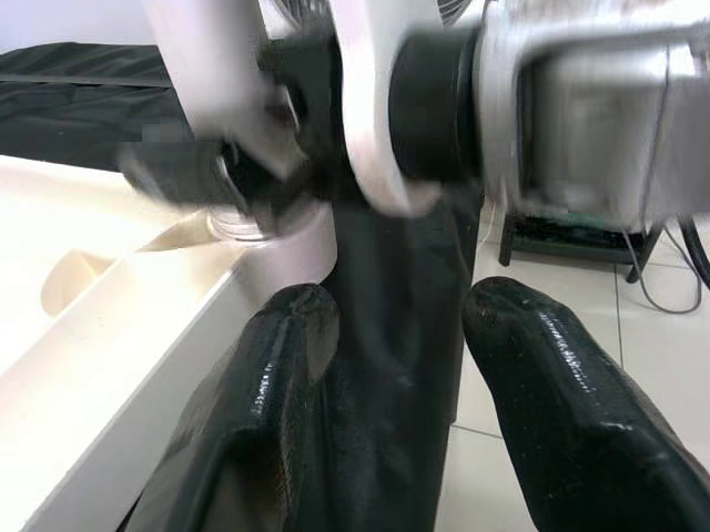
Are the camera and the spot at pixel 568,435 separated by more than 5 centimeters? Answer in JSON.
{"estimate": true}
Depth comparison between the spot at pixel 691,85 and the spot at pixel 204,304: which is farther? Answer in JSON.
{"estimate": "spot at pixel 204,304"}
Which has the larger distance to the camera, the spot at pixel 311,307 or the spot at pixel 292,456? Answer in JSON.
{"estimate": "spot at pixel 311,307"}
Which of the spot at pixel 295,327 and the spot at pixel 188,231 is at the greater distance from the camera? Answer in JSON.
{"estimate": "spot at pixel 188,231"}
